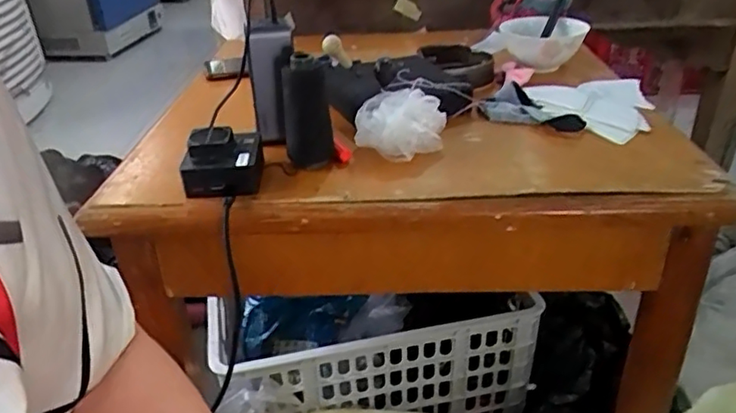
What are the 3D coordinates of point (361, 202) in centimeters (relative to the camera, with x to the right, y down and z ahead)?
(-0.6, -0.4, 57.1)

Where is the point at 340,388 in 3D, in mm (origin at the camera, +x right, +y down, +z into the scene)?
(-40, 265, 876)

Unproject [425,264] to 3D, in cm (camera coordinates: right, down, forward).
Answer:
(5.7, 5.7, 59.3)

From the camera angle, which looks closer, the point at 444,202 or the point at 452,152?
the point at 444,202

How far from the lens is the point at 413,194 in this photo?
0.577 meters

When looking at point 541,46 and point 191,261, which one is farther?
point 541,46

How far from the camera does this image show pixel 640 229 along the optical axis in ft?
1.824

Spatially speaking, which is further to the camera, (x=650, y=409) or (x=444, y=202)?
(x=650, y=409)

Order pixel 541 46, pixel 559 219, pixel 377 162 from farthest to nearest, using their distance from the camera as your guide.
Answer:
pixel 541 46 > pixel 377 162 > pixel 559 219

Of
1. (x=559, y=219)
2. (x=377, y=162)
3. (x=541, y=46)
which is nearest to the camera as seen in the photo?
(x=559, y=219)

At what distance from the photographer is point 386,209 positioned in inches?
22.18

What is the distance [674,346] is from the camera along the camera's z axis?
25.37 inches

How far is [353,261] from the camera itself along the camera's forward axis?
23.43 inches

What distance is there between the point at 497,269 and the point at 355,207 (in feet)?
0.508

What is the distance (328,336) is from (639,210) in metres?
0.501

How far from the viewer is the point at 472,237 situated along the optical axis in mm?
571

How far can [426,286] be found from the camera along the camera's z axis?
0.618m

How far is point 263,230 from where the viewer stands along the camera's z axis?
57.3 centimetres

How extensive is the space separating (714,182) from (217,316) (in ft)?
2.189

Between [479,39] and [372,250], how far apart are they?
625mm

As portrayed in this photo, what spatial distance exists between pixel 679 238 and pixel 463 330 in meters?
0.364

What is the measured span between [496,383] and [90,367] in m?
0.746

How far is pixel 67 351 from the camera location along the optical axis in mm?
295
